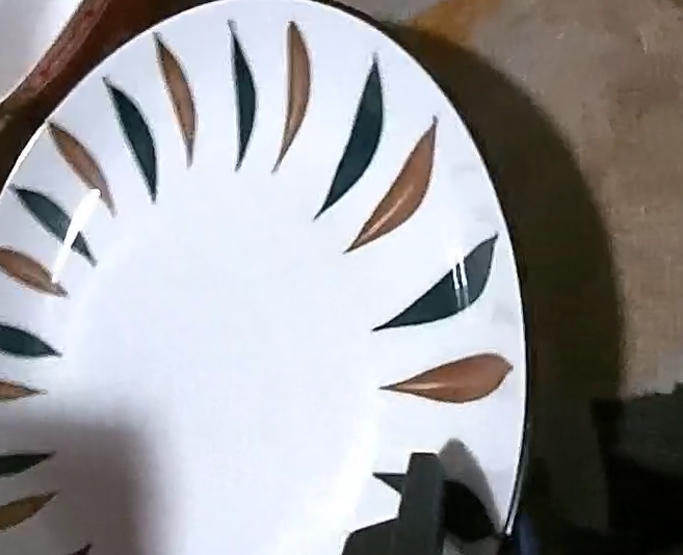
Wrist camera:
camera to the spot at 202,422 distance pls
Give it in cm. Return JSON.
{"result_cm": 17.2}
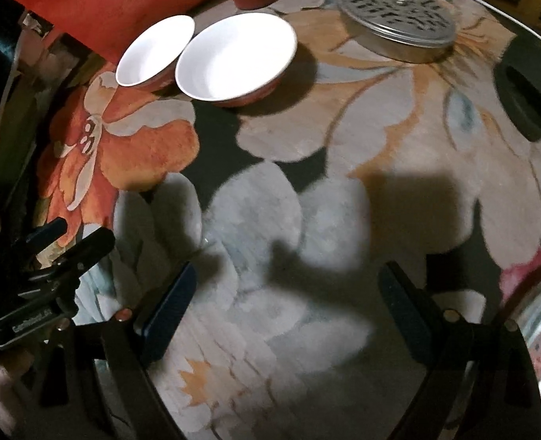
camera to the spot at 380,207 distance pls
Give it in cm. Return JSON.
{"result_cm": 17.3}
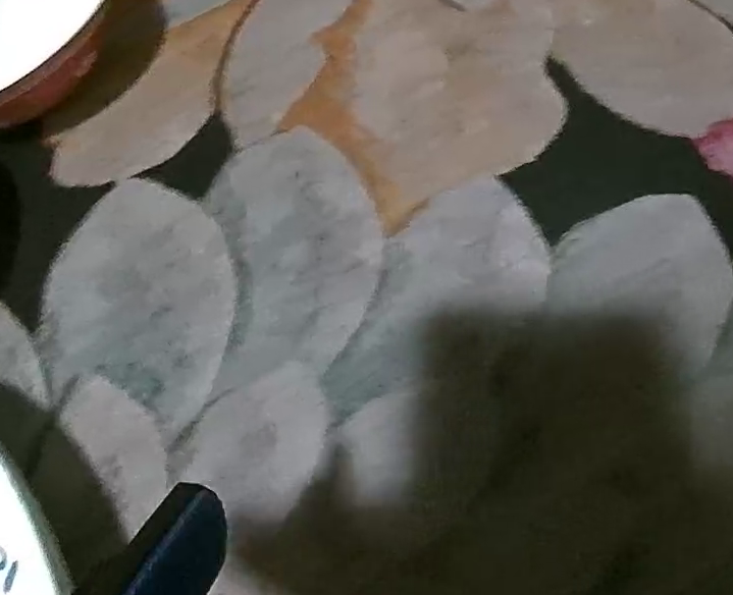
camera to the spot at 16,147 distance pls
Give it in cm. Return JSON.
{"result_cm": 25.5}
